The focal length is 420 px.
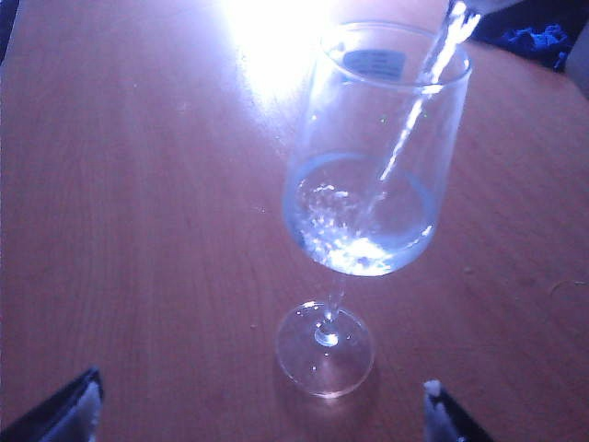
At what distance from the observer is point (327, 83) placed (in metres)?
0.156

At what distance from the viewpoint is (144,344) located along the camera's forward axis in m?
0.307

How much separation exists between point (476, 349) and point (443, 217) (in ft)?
0.470

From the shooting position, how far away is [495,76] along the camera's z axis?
65.3cm

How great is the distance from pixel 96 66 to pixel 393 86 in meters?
0.572

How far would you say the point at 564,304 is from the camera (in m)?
0.359

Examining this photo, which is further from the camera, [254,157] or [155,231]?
[254,157]

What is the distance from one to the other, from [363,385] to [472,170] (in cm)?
29.6

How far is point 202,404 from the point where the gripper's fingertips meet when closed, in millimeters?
212

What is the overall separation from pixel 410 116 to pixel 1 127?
1.662ft

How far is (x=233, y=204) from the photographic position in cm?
41.6

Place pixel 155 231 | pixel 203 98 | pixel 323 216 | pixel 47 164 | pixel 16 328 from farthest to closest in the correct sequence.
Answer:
pixel 203 98, pixel 47 164, pixel 155 231, pixel 16 328, pixel 323 216

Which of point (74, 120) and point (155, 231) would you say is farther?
point (74, 120)

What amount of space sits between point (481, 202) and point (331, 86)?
0.343 metres

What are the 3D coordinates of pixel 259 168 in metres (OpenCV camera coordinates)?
(-0.047, -0.058, 0.457)

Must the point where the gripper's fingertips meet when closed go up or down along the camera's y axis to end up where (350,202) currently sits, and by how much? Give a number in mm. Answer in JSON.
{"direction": "up", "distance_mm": 46}

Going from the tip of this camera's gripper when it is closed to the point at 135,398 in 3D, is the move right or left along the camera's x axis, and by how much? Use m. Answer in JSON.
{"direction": "left", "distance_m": 0.102}

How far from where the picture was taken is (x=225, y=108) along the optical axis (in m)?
0.537

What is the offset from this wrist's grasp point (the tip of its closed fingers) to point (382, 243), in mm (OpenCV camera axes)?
(45, -28, 90)

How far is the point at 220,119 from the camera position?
51.9 cm

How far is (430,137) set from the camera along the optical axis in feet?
0.523

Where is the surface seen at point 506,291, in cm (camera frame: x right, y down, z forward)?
(17.7, 6.0, 36.4)

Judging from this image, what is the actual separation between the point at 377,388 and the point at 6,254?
1.055ft

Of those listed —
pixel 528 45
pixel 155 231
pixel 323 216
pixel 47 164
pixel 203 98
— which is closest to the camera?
pixel 323 216

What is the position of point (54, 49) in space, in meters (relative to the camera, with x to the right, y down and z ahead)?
(-0.364, -0.254, 0.616)

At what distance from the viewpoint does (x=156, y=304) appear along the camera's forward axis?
331 millimetres

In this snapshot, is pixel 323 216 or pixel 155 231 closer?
pixel 323 216
